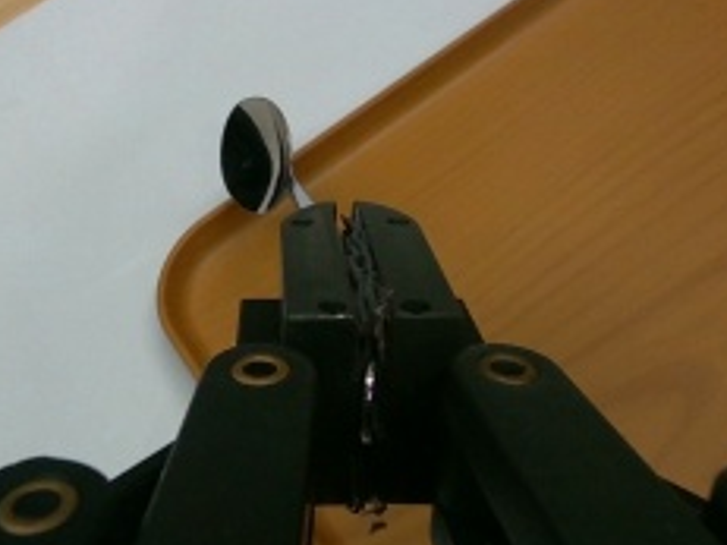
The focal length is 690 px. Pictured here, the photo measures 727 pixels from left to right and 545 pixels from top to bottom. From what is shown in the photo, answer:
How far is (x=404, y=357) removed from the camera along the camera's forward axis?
8.4cm

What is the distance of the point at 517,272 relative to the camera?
0.227 m

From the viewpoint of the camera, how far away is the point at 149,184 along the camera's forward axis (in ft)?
0.922

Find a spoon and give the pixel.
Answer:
(256, 152)

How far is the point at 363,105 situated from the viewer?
0.263m

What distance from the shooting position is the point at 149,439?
0.219m

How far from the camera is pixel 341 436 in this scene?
8.5 cm

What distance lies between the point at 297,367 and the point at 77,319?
20.1cm

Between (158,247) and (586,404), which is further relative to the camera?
(158,247)

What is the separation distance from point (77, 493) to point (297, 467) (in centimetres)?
1.9

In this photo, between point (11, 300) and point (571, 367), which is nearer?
point (571, 367)

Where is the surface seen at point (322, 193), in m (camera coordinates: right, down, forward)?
(-0.016, -0.030, 0.257)

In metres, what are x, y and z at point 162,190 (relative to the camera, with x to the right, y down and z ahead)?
(-0.085, -0.034, 0.277)

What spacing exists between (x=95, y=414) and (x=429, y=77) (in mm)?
177

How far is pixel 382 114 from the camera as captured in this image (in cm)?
26.6

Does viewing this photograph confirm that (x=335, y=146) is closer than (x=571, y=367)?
No

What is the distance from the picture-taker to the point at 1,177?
0.987 feet

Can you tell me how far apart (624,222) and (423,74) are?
0.094 meters
